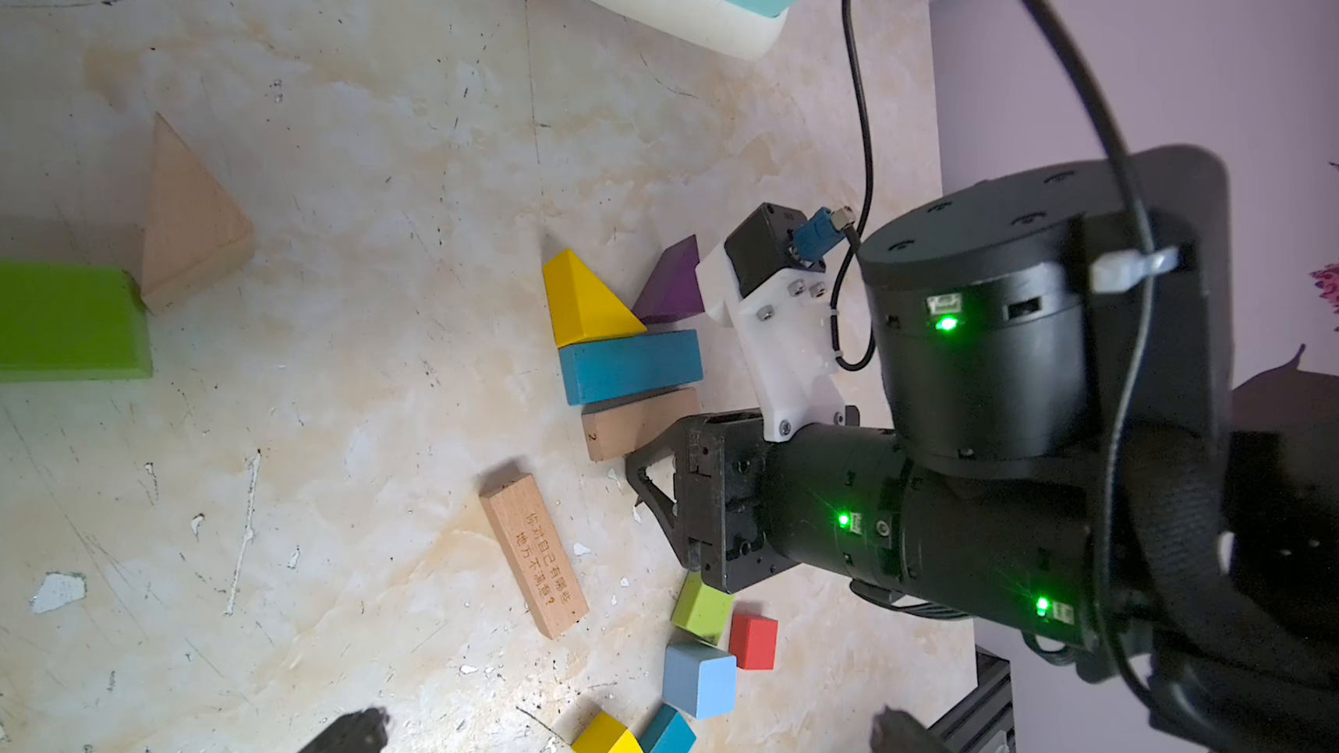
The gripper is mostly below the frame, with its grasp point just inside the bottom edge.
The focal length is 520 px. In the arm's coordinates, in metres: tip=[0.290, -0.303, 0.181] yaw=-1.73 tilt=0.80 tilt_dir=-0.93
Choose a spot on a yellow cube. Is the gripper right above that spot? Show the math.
Yellow cube: pixel (608, 751)
Going straight down, the gripper lands at: (397, 593)
Offset right in the image ~ 0.098 m
Offset up in the image ~ -0.082 m
Image right, in the arm's axes = (cos(yaw), sin(yaw)) = (cos(-1.73), sin(-1.73)) = (-0.159, -0.987)
Image up, in the arm's axes = (-sin(yaw), cos(yaw)) = (0.987, -0.159)
Move = offset right * image right + offset up * image up = 0.098 * (-0.159, -0.987) + (-0.082) * (0.987, -0.159) = (-0.097, -0.084) m
Goal = tip + move = (0.290, -0.303) + (-0.097, -0.084) = (0.193, -0.387) m
Distance to move = sqrt((-0.097)**2 + (-0.084)**2) = 0.128 m
Lined up (within 0.02 m)? 0.128 >= 0.02, so no
